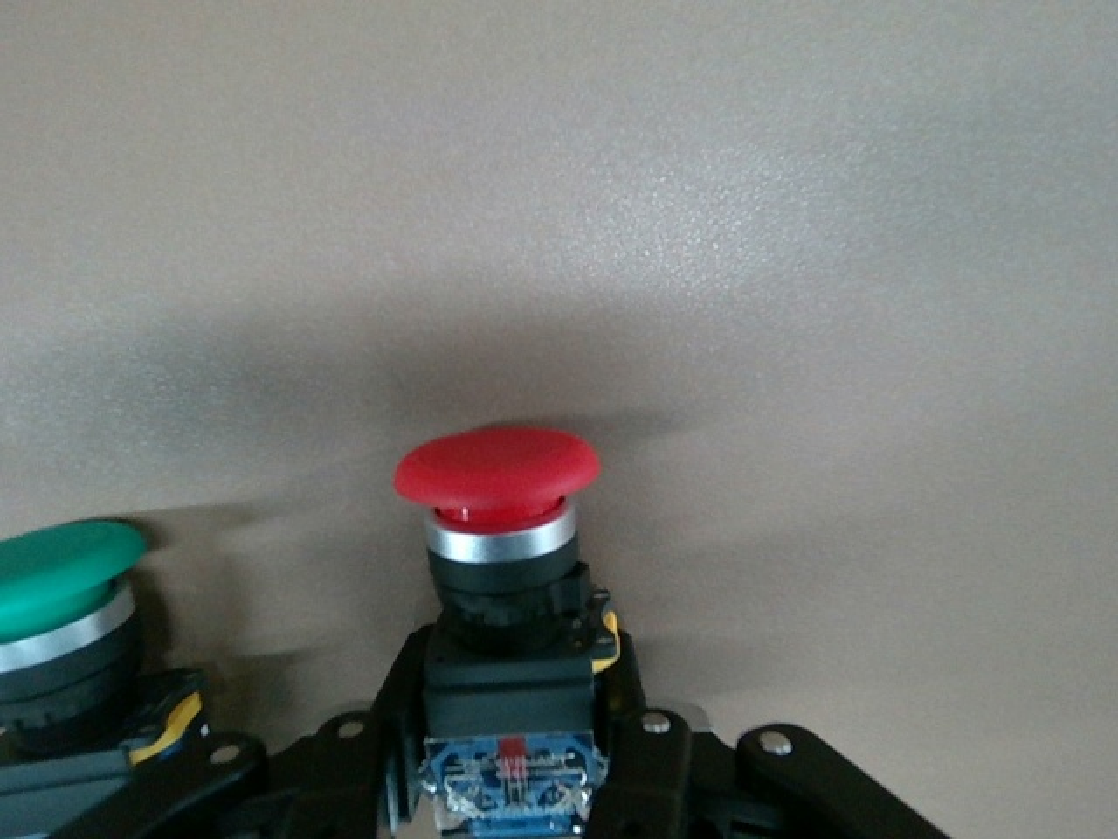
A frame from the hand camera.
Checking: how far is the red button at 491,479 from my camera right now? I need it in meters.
0.124 m
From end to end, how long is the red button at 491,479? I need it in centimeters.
3.8 cm
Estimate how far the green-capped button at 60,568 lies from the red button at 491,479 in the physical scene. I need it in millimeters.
86 mm
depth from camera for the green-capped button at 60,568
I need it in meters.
0.129 m
